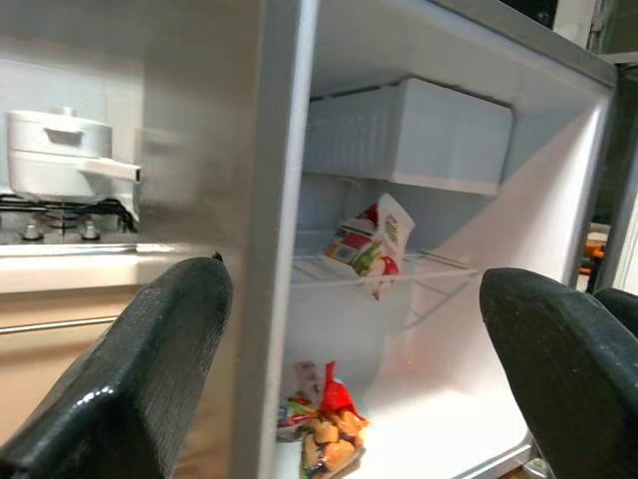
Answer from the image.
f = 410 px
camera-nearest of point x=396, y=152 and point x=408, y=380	point x=396, y=152
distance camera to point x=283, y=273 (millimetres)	252
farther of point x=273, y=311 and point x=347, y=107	point x=347, y=107
